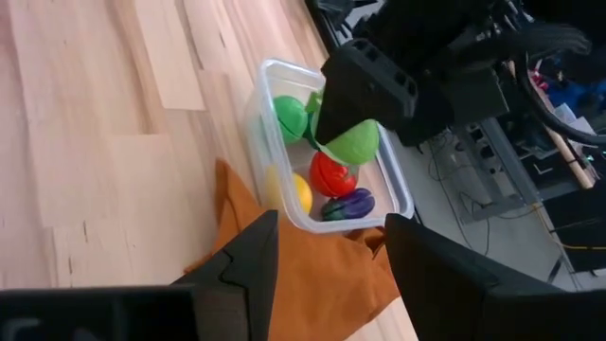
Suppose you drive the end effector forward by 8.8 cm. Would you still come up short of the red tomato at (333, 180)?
yes
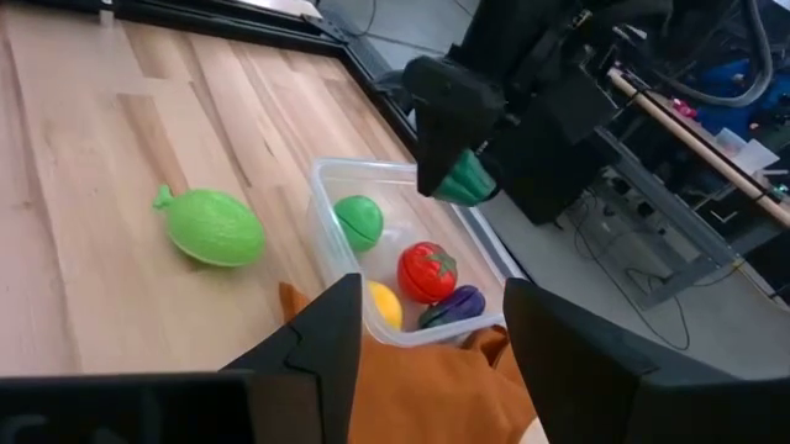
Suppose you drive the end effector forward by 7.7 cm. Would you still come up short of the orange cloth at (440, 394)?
yes
